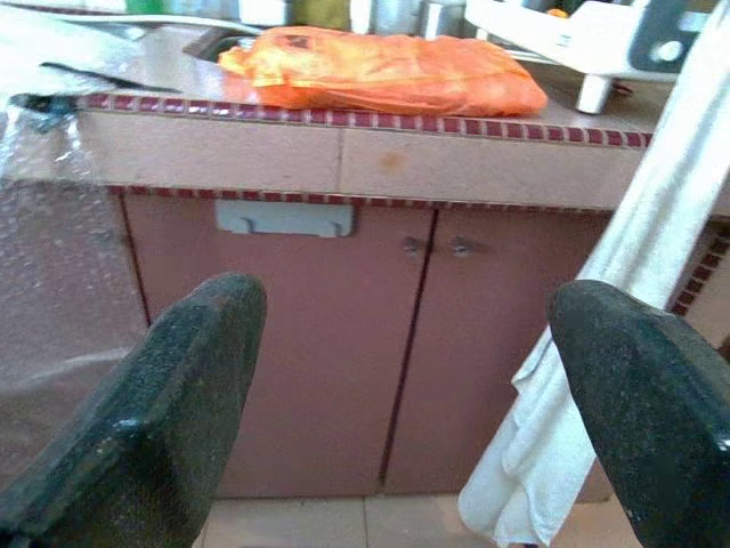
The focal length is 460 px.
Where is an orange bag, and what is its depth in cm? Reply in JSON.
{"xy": [376, 72], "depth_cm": 39.4}
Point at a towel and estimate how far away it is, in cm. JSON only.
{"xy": [641, 246], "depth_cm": 44.1}
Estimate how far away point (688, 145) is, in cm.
39.0
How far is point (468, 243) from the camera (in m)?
0.54
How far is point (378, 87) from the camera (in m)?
0.39
